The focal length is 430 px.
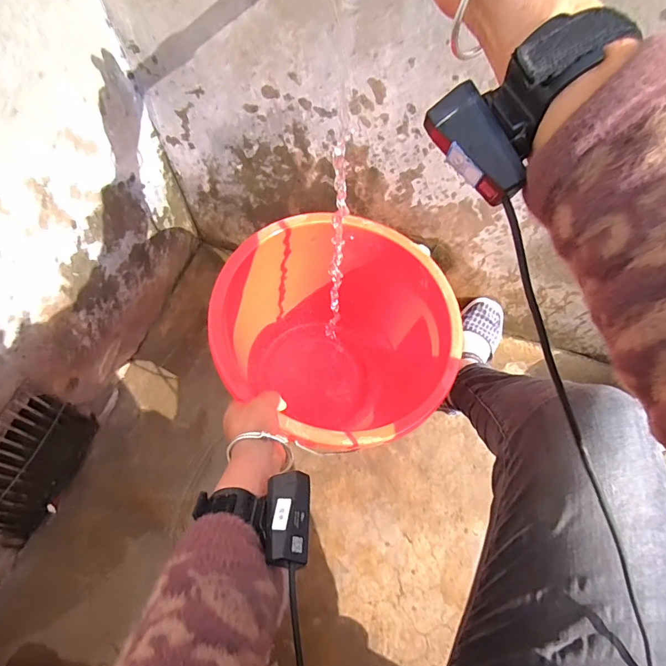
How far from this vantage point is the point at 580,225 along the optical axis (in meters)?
0.22

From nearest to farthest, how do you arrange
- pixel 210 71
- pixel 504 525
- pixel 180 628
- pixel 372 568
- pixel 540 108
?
pixel 540 108 < pixel 180 628 < pixel 504 525 < pixel 210 71 < pixel 372 568

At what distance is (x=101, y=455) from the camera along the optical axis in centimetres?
79.7

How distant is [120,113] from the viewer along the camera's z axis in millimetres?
656

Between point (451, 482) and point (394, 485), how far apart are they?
3.93 inches

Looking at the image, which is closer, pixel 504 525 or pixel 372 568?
pixel 504 525

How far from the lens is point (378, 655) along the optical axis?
648 millimetres

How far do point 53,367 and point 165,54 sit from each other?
19.69 inches

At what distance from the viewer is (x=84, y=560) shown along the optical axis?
28.44 inches

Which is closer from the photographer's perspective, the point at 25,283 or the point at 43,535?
the point at 25,283

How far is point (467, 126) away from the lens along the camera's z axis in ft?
0.82

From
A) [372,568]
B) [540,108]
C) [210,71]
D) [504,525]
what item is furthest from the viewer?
[372,568]

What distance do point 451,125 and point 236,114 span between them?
498 mm

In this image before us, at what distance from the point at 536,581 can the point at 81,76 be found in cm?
79.1

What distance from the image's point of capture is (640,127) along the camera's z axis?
192mm

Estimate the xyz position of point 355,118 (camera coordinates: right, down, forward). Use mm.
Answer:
(30, -294, 588)

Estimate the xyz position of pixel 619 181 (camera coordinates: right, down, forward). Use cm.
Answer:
(13.0, -6.9, 19.5)

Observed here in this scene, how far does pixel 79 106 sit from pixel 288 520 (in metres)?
0.61

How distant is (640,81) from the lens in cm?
19.0

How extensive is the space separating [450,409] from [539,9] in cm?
63.4

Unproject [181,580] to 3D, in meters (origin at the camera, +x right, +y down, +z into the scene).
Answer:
(-0.105, 0.172, 0.299)

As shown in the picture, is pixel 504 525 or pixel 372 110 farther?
pixel 372 110

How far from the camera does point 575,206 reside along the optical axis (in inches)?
8.54
